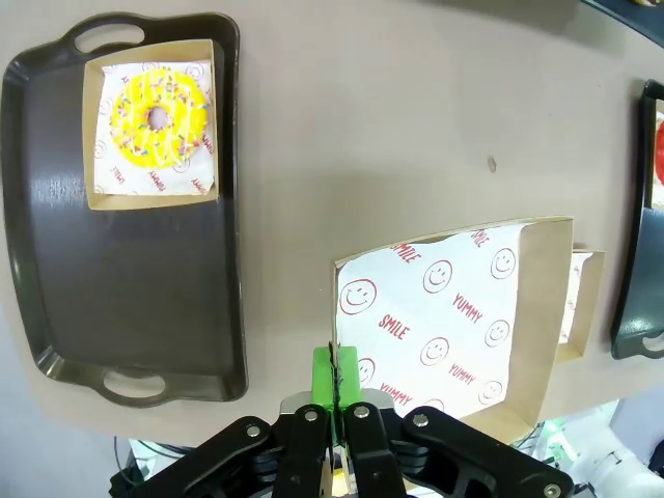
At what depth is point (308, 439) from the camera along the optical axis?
0.292 ft

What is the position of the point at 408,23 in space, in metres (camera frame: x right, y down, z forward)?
(0.076, -0.228, 0.318)

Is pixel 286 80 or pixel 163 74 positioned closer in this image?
pixel 163 74

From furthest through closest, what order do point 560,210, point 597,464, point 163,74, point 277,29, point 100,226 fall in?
point 597,464 → point 560,210 → point 100,226 → point 277,29 → point 163,74

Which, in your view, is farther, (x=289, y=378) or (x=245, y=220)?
(x=289, y=378)

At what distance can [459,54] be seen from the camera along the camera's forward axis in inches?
12.91

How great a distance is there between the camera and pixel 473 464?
3.06 inches

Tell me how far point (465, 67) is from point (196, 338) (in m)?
0.399

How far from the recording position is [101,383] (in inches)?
14.63

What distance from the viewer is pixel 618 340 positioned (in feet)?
1.380

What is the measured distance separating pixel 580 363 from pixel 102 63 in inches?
26.77

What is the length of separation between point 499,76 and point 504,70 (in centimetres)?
1.1

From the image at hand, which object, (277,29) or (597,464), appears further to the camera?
(597,464)

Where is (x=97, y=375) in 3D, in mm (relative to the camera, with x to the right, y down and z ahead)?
(-283, 146, 376)

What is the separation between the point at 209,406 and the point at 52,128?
366mm

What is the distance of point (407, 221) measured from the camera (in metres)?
0.367

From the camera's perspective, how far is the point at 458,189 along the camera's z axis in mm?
362

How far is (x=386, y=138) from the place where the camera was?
13.59 inches

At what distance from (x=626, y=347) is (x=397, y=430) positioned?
0.538 meters

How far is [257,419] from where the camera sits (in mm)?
96

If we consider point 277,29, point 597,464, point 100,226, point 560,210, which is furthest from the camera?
point 597,464

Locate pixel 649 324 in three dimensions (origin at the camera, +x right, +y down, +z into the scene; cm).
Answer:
(50.0, 11.0, 42.8)

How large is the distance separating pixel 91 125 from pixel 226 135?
0.442ft
